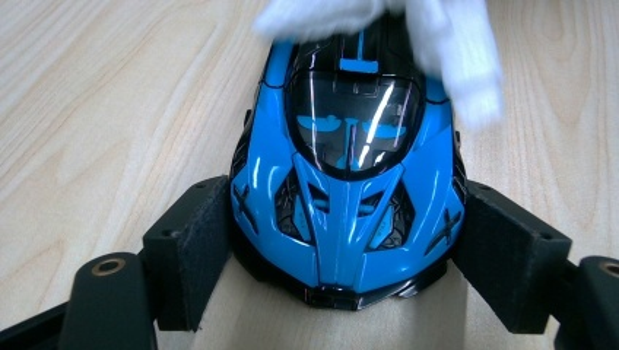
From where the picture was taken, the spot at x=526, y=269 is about 6.3 cm away.
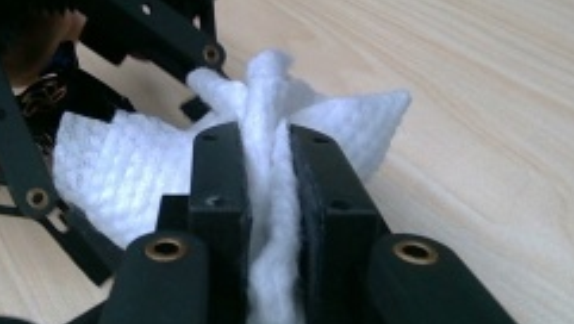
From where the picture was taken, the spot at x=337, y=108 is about 11.2 cm away.
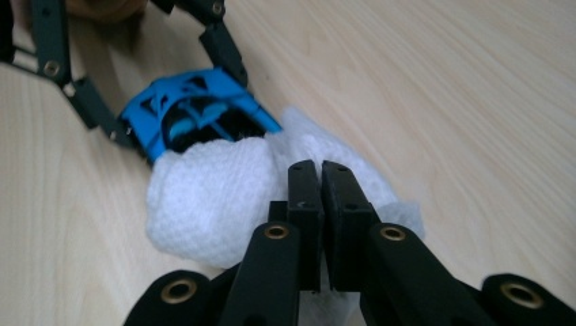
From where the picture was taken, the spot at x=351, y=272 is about 7.5 cm away.
